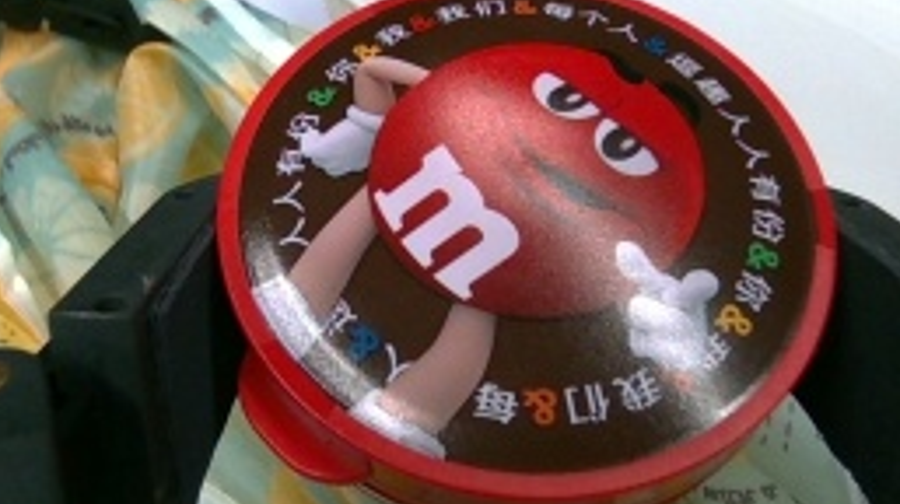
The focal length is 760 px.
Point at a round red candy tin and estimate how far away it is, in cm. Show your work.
Position in the image: (527, 208)
Endpoints: (221, 236), (833, 274)
Apparent span = sqrt((833 - 221)^2 + (274 - 236)^2) = 613 px
Actual span ≈ 6.5 cm
Distance = focal length * actual span / apparent span = 760 * 6.5 / 613 = 8.1 cm
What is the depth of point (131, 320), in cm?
6.7
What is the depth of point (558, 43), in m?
0.095
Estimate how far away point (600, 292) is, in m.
0.078
